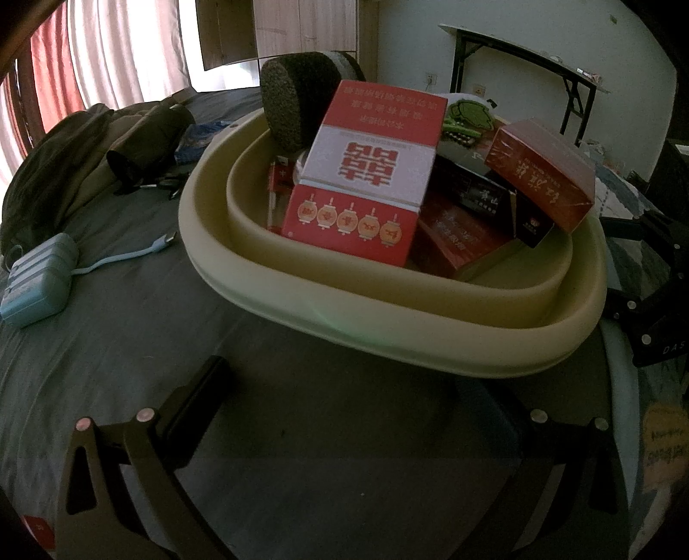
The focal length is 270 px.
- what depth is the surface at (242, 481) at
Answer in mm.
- 78 mm, roughly.
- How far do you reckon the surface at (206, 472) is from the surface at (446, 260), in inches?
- My estimate is 5.5 in.
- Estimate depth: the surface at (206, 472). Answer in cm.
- 7.9 cm from the camera.
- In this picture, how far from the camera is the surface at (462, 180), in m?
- It's 0.116 m away.
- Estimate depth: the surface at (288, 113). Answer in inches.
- It's 5.2 in away.
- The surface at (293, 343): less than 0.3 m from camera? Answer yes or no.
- yes
